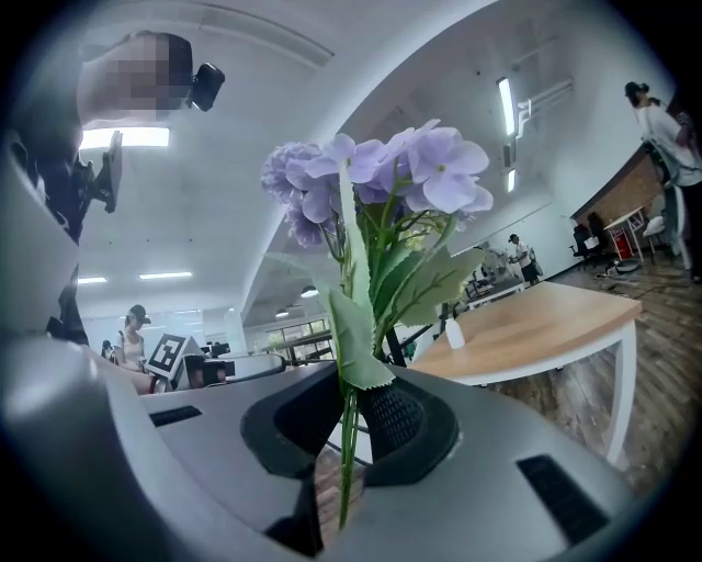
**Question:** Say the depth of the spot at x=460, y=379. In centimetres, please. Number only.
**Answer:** 42.0

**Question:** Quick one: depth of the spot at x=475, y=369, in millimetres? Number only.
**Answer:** 401

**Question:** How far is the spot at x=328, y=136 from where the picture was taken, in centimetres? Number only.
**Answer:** 97.5

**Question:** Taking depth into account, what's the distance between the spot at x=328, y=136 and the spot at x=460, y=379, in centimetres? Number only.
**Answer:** 154.4

